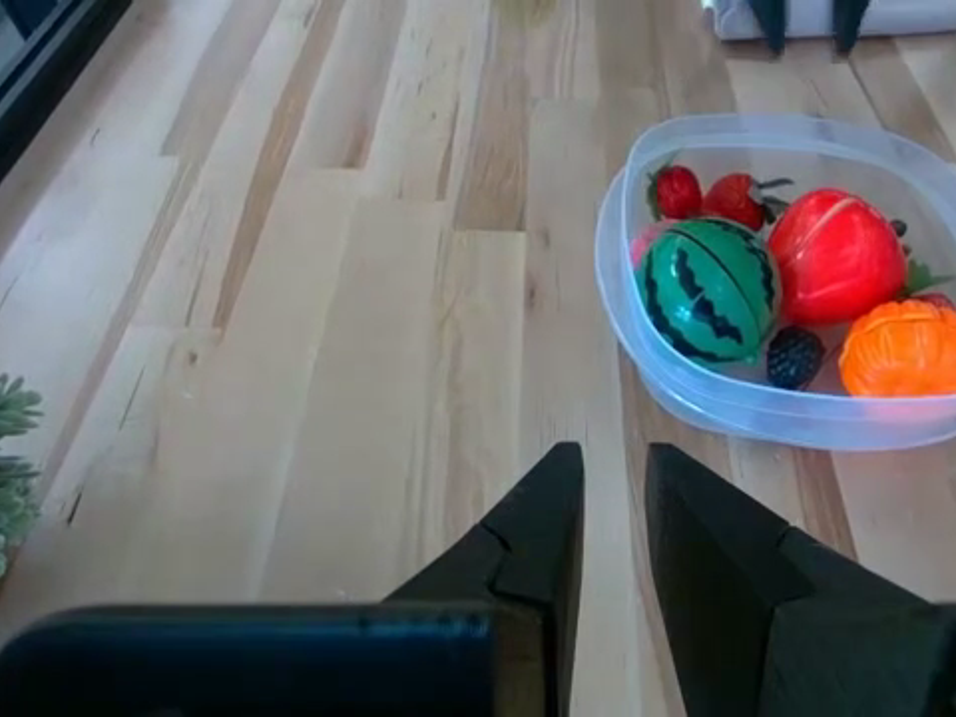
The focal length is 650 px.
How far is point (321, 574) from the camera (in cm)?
23.3
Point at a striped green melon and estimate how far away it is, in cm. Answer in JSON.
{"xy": [706, 271], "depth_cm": 23.5}
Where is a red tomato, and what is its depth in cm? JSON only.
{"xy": [833, 239], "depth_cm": 25.5}
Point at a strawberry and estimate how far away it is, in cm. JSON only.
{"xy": [674, 196], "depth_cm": 31.0}
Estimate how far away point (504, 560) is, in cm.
6.6
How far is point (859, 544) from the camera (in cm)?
25.0
